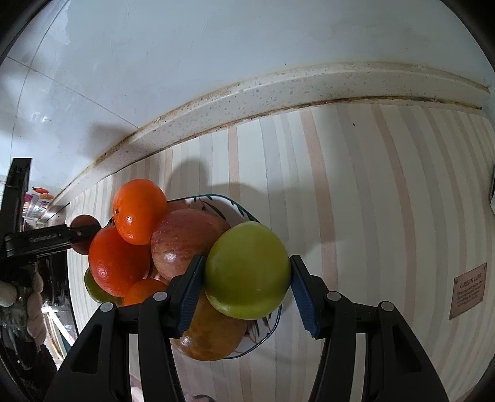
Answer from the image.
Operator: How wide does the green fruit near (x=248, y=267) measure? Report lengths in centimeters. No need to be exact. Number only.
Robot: 5
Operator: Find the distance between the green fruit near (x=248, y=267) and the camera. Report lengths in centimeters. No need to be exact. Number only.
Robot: 9
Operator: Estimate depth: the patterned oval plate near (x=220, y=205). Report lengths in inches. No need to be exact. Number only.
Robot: 7
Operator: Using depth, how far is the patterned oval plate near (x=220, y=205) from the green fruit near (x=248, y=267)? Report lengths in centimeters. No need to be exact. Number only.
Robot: 9
